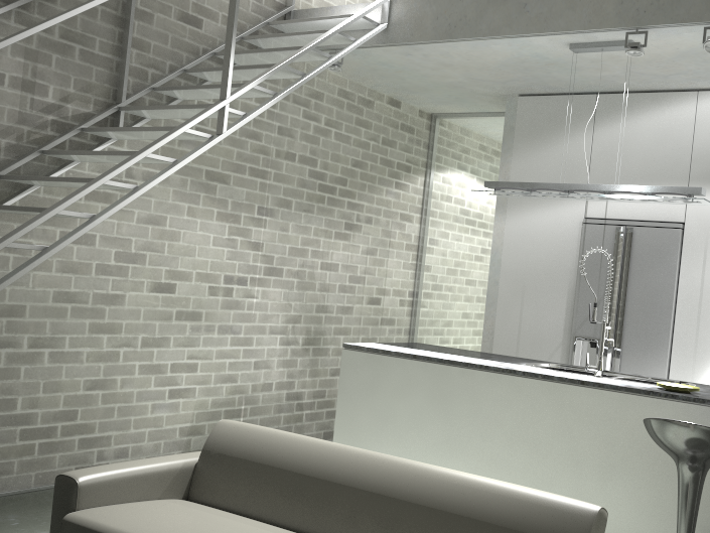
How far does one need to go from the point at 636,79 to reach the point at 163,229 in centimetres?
343

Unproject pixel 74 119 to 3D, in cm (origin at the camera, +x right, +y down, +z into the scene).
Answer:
(-161, -84, 524)

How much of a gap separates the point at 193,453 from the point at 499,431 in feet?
5.92

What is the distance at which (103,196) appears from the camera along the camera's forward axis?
5445 mm

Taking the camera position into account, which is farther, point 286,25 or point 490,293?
point 490,293

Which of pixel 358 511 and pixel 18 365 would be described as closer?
pixel 358 511

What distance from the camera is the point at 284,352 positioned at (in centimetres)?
691

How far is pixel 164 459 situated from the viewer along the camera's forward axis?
3.86 m

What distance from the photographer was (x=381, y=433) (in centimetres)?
544

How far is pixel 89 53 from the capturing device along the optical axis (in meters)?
5.29

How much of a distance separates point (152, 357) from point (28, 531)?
1594mm

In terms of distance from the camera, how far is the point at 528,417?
4.88 m

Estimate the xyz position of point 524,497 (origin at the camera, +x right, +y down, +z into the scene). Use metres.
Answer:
(0.60, 0.82, 3.12)

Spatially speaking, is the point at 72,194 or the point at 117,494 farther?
the point at 72,194

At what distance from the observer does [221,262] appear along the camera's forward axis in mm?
6286

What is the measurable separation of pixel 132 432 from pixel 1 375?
104 centimetres

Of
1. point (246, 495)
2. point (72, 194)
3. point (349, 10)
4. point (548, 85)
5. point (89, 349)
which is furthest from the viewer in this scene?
point (548, 85)

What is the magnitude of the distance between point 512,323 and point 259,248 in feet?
6.84

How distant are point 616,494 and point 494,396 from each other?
85cm

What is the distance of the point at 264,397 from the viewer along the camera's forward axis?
266 inches

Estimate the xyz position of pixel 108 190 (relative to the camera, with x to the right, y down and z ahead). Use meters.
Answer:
(-1.48, -0.45, 5.47)

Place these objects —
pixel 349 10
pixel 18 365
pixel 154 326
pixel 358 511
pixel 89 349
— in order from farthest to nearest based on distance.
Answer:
pixel 349 10, pixel 154 326, pixel 89 349, pixel 18 365, pixel 358 511

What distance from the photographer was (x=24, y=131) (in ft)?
16.4
